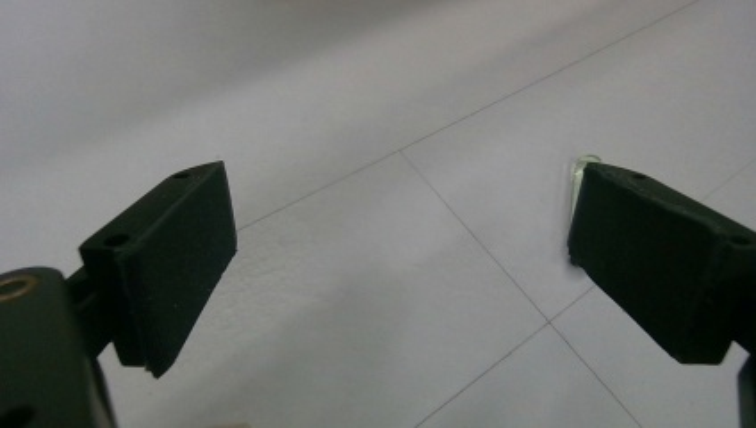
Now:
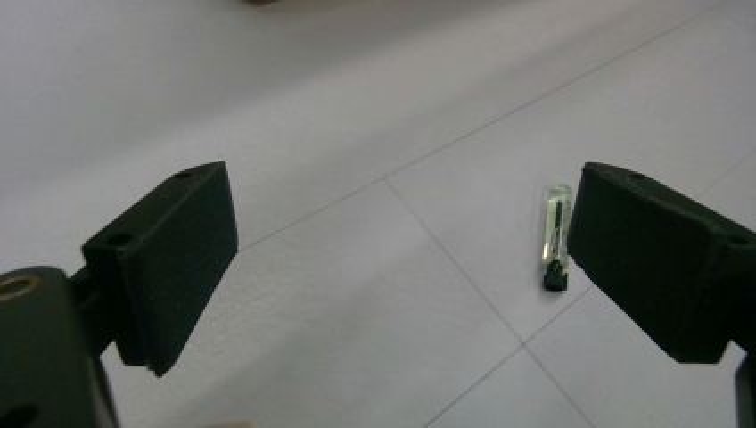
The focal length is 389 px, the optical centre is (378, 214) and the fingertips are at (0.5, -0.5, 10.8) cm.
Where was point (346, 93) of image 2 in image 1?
[358, 66]
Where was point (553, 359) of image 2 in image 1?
[581, 337]
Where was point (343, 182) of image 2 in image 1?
[356, 155]
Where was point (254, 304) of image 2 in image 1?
[263, 277]
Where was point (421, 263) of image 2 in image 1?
[439, 236]
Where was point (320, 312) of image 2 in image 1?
[332, 287]
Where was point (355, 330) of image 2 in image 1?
[369, 306]
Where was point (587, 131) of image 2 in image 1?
[616, 102]
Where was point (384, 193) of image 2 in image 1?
[400, 165]
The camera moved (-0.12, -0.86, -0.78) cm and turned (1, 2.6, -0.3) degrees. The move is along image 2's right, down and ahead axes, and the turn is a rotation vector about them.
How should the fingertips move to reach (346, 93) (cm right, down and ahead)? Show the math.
In image 1: (358, 66)
Lens distortion: small
Corrected for the turn = (358, 66) rotated by (-1, -2.6, 0.3) degrees = (341, 73)
Disparity in y = 73 - 93 = -20 px
Pixels from centre = 73 - 214 = -141 px
Depth = (focal length · move down - pixels from centre · move ahead) / disparity = (389 · (-0.86) - (-141) · (-0.78)) / (-20) = (-334.54 - 109.98) / (-20) = -444.52 / (-20) = 22.2 cm
Right of the camera = (x - centre x) · depth / focal length = (346 - 378) · 22.2 / 389 = -1.8 cm
Down from the camera = (y - centre y) · depth / focal length = (93 - 214) · 22.2 / 389 = -6.9 cm
Offset = (right, down, depth) - fingertips = (-1.8, -6.9, 22.2) - (0.5, -0.5, 10.8) = (-2.3, -6.4, 11.4) cm
Between the fingers? no
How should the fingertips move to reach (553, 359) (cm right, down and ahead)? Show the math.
In image 1: (581, 337)
Lens distortion: small
Corrected for the turn = (581, 337) rotated by (-1, -2.6, 0.3) degrees = (559, 343)
Disparity in y = 343 - 359 = -16 px
Pixels from centre = 343 - 214 = 129 px
Depth = (focal length · move down - pixels from centre · move ahead) / disparity = (389 · (-0.86) - 129 · (-0.78)) / (-16) = (-334.54 - (-100.62)) / (-16) = -233.92 / (-16) = 14.6 cm
Right of the camera = (x - centre x) · depth / focal length = (553 - 378) · 14.6 / 389 = 6.6 cm
Down from the camera = (y - centre y) · depth / focal length = (359 - 214) · 14.6 / 389 = 5.4 cm
Offset = (right, down, depth) - fingertips = (6.6, 5.4, 14.6) - (0.5, -0.5, 10.8) = (6.1, 5.9, 3.8) cm
Between the fingers? no
